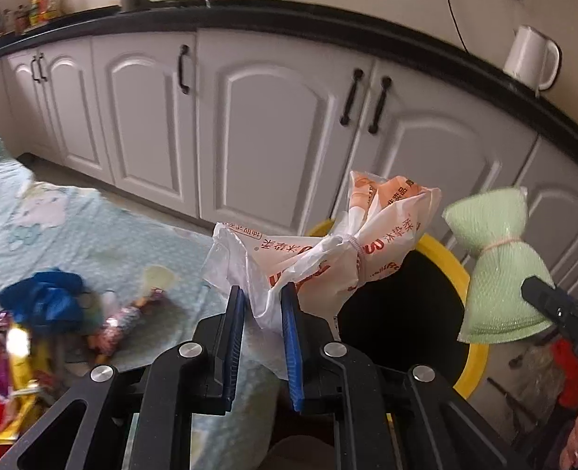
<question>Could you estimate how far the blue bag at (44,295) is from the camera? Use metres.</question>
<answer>roughly 0.14 m</answer>
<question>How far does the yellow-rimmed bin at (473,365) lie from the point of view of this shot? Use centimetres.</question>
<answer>roughly 26 cm</answer>
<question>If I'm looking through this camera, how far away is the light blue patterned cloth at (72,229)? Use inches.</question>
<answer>roughly 9 in</answer>
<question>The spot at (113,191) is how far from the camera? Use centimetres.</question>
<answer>roughly 99 cm</answer>
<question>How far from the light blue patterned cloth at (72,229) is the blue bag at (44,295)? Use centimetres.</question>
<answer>roughly 10 cm</answer>
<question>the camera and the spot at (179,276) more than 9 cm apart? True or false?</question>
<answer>true</answer>
